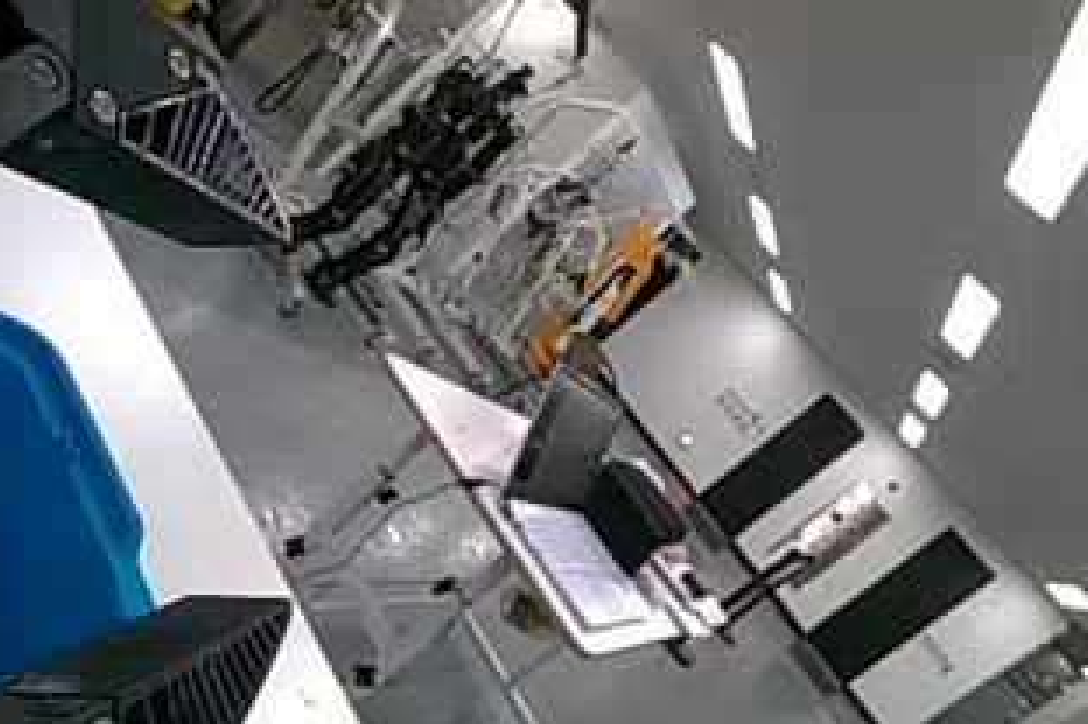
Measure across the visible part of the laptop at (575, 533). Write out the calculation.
Physical size ≈ 38.3 cm
Endpoints: (554, 380), (589, 626)
Size in the image = √((589 − 554)² + (626 − 380)²) = 248 px
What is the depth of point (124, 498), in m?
0.316
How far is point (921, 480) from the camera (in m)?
7.590
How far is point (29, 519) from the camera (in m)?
0.316
